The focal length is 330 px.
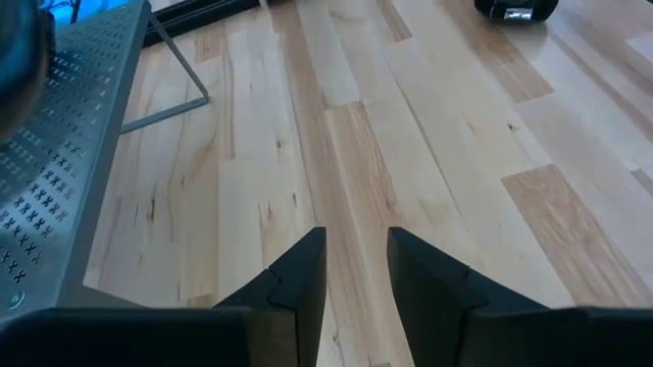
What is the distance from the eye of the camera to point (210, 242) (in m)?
0.321

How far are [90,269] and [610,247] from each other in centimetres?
46.4

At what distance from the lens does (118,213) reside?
0.373 metres

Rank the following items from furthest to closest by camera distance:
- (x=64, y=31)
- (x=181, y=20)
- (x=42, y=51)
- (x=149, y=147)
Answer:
(x=181, y=20) > (x=149, y=147) > (x=64, y=31) > (x=42, y=51)

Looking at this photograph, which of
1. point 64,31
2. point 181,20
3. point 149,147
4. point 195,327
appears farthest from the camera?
point 181,20

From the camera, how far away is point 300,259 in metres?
0.080

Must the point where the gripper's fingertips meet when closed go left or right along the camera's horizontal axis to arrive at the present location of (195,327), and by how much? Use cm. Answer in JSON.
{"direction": "left", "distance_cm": 2.4}

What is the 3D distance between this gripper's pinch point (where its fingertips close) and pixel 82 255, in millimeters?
164

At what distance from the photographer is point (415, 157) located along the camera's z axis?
31.4 cm

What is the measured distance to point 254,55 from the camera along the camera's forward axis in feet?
1.556

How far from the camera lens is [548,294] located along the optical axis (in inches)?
8.97

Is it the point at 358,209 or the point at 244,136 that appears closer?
the point at 358,209

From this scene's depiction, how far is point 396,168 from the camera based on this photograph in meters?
0.314

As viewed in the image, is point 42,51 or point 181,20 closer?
point 42,51

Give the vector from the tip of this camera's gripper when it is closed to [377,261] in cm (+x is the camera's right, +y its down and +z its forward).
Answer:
(2.9, 4.2, 16.1)

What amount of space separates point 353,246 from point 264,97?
0.235m

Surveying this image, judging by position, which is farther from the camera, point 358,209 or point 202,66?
point 202,66

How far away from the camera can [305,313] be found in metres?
0.067

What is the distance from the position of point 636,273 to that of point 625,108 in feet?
0.502

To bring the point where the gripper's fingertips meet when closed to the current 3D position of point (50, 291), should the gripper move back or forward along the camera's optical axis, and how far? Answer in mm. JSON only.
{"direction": "forward", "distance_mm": 53}

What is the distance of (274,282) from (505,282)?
0.226 meters

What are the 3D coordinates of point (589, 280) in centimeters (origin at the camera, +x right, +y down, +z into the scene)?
(18.0, 6.5, 22.6)

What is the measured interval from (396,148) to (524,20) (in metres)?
0.210

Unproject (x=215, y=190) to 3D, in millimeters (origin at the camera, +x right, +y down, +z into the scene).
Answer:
(-122, 3, 355)

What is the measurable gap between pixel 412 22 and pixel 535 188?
0.889 feet

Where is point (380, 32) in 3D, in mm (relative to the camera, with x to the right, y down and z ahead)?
(67, -203, 432)

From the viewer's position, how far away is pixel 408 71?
37.9 cm
